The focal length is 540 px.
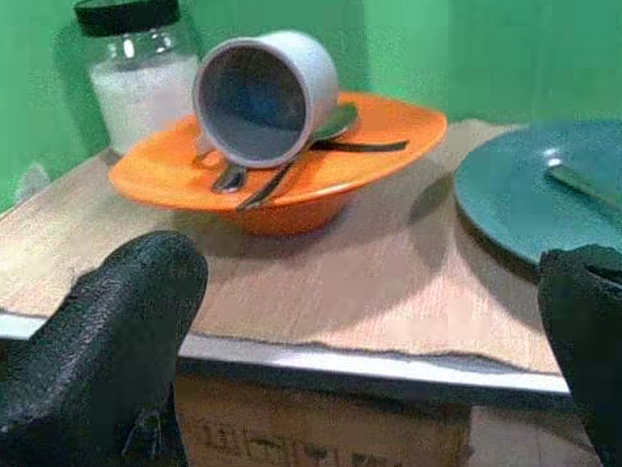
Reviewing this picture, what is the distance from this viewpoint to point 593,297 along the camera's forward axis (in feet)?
0.26

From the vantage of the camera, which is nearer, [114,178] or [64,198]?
[114,178]

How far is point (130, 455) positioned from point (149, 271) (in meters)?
0.03

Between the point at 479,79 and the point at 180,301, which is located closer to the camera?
the point at 180,301

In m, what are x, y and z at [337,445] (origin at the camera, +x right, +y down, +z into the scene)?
(0.025, 0.201, 0.513)

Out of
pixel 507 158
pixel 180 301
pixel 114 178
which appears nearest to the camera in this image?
pixel 180 301

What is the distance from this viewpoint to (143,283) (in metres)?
0.08

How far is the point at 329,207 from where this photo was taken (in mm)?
357

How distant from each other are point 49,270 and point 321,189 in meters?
0.22

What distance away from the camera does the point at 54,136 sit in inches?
20.48

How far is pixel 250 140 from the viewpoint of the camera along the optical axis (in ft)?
1.20

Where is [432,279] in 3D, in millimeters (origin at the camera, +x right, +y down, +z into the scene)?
(76, 29, 331)

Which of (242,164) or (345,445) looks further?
(345,445)

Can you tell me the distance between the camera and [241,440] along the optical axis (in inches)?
21.55

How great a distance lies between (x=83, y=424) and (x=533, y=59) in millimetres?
522

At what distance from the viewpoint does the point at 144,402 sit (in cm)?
7.7

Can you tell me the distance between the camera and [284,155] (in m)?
0.35

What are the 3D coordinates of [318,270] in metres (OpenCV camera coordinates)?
(0.005, 0.024, 0.355)

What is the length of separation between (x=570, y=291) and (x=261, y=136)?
0.30 metres

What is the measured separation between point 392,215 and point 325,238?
5.5 centimetres

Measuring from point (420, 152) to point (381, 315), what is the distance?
10.1cm

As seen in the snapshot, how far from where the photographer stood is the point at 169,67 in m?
0.51

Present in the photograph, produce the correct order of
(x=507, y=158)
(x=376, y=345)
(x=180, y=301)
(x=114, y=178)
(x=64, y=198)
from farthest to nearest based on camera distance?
(x=64, y=198), (x=507, y=158), (x=114, y=178), (x=376, y=345), (x=180, y=301)
